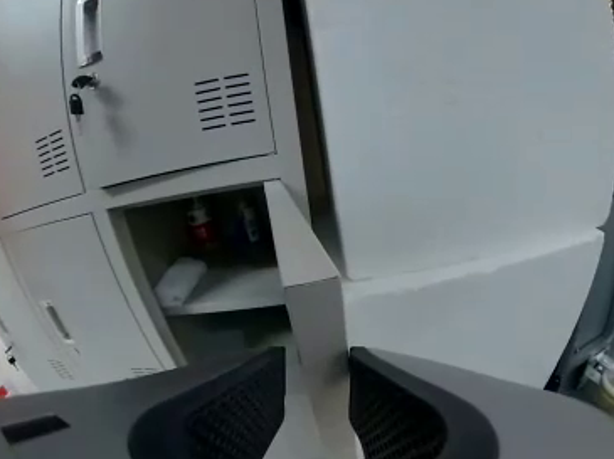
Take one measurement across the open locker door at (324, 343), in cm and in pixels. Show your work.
Physical size ≈ 2.1 cm
Edge pixels: (297, 349), (347, 340)
Apparent size = √((347 − 297)² + (349 − 340)²) = 51 px
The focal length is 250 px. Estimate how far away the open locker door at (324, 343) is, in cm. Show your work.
Distance = focal length × physical size / apparent size = 250 × 2.1 / 51 = 10.3 cm
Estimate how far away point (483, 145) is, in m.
0.270
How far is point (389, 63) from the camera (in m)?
0.239
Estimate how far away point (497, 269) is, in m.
0.305
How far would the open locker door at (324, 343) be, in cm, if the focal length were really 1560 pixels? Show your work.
Distance = focal length × physical size / apparent size = 1560 × 2.1 / 51 = 64.2 cm
